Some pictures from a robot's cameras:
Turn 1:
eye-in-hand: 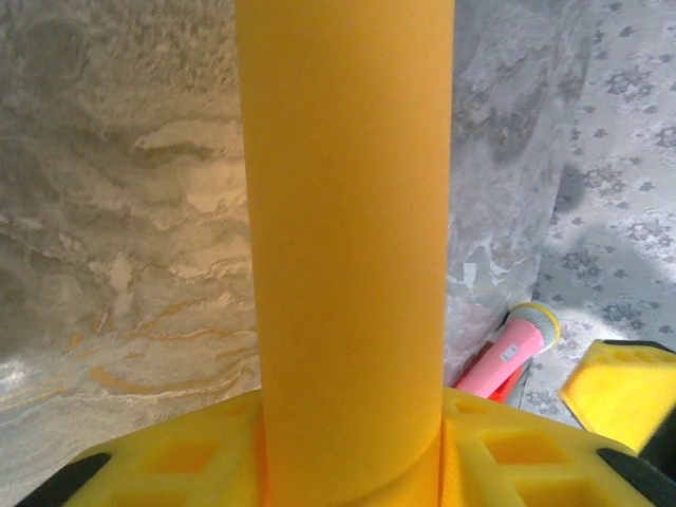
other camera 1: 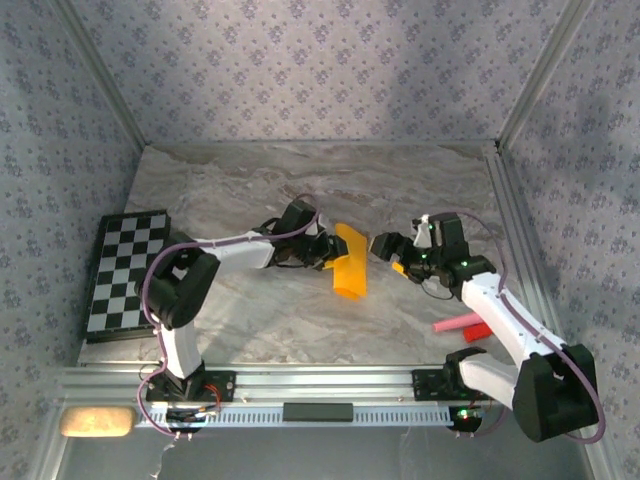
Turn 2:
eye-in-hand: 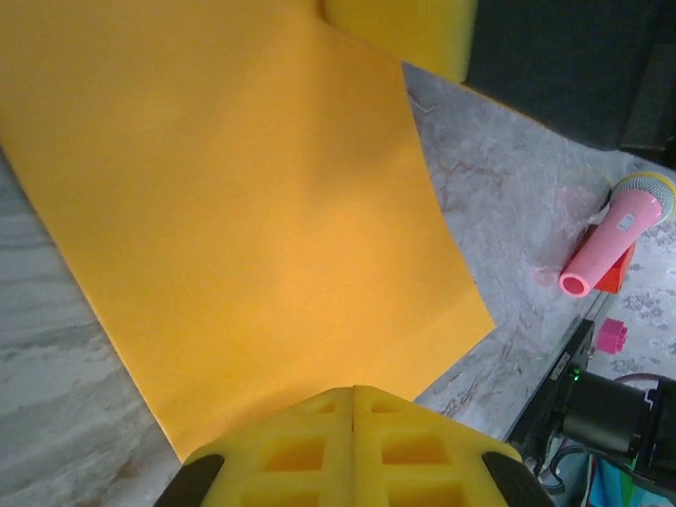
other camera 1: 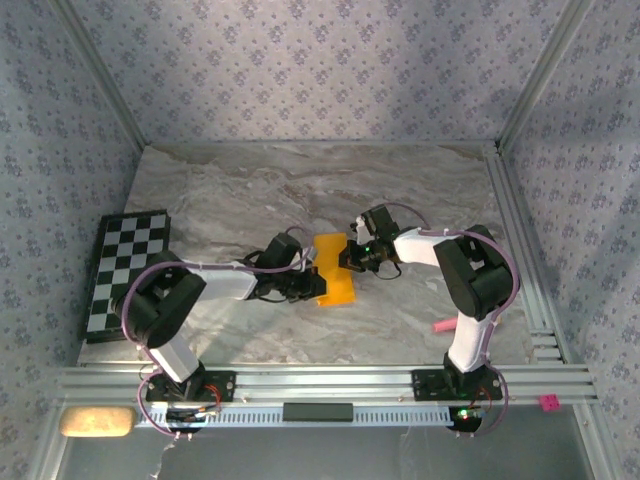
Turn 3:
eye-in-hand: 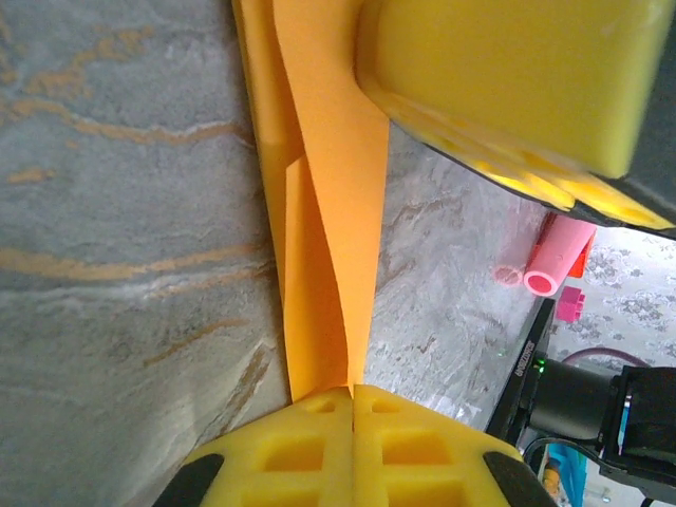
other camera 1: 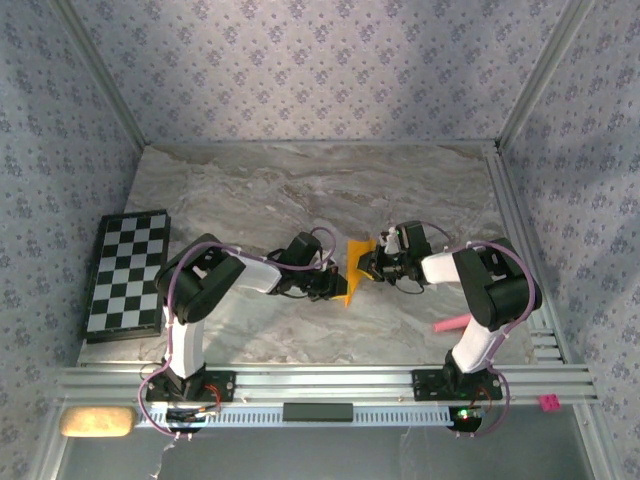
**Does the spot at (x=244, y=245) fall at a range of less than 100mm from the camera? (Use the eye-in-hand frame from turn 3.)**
yes

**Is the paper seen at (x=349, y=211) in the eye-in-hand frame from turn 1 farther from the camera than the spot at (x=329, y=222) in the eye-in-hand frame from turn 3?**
no

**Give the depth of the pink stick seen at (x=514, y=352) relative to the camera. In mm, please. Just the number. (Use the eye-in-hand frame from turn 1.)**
383

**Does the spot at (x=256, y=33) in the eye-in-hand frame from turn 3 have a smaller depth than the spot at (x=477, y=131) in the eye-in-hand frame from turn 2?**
yes

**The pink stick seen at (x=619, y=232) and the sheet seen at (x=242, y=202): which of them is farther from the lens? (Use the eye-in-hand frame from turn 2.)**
pink stick

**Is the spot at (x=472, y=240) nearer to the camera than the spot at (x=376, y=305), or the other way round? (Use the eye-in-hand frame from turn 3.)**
spot at (x=376, y=305)

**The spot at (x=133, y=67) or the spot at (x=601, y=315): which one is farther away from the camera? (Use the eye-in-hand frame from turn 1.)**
spot at (x=601, y=315)

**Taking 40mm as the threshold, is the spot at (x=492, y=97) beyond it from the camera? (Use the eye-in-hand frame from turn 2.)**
yes

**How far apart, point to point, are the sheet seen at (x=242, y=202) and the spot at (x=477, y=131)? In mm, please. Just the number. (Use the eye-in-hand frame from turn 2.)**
114

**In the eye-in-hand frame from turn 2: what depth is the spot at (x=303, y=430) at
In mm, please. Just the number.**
71

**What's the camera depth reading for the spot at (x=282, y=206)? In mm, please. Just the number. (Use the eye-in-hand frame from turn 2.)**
99

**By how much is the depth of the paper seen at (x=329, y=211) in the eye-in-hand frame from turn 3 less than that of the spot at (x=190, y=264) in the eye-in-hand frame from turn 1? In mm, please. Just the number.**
51

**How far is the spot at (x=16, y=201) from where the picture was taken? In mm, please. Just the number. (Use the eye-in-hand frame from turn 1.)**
86

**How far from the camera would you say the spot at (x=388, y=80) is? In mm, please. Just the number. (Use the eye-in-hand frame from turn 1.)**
50

